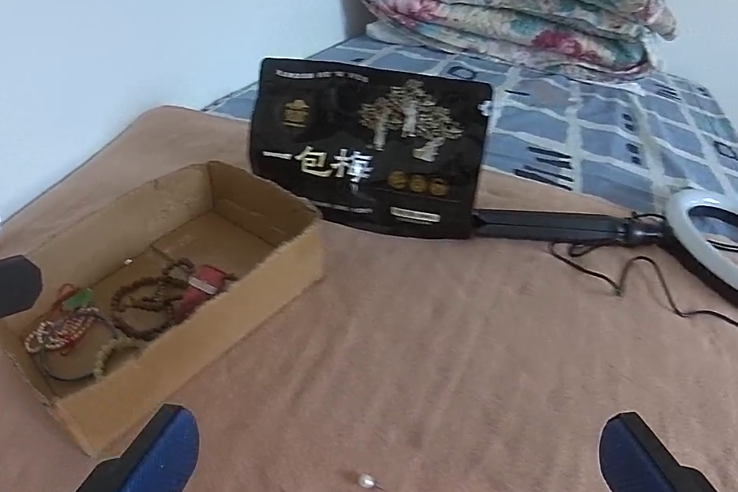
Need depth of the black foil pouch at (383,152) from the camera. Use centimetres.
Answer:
The depth is 45.5 cm.
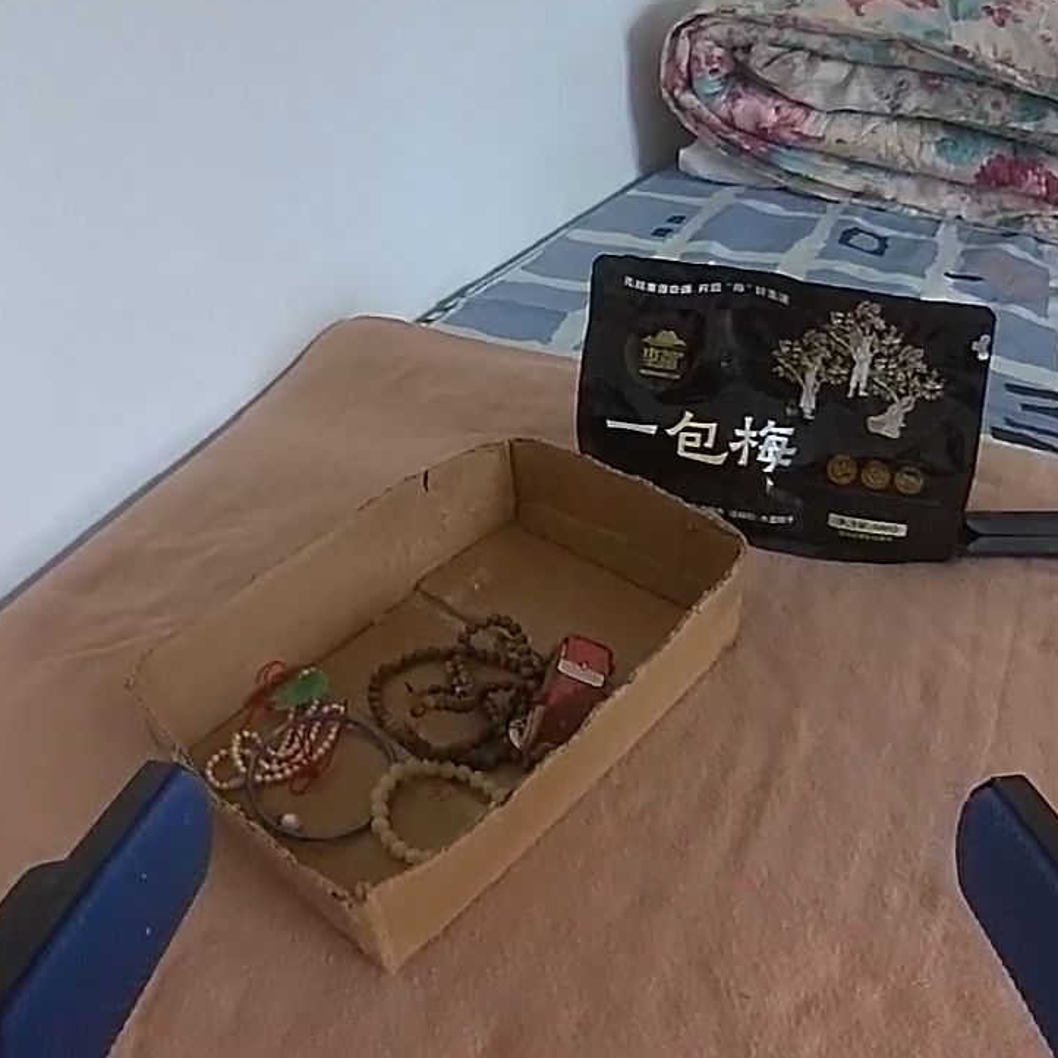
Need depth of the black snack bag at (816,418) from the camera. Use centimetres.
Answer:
The depth is 49.7 cm.
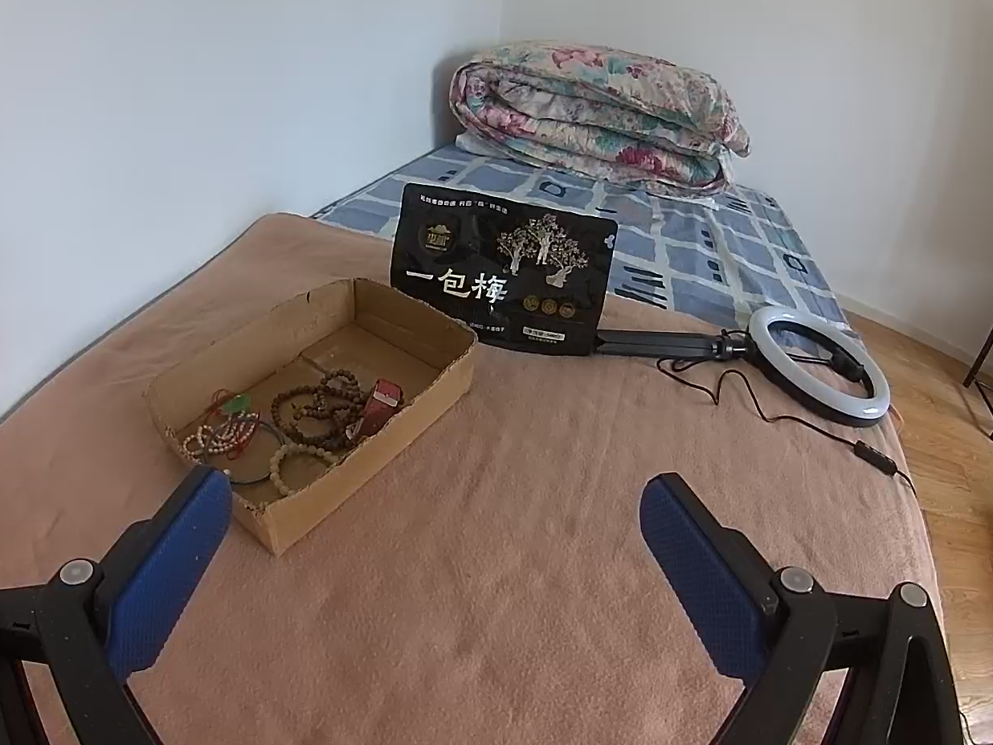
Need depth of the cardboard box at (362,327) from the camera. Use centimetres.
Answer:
The depth is 53.4 cm.
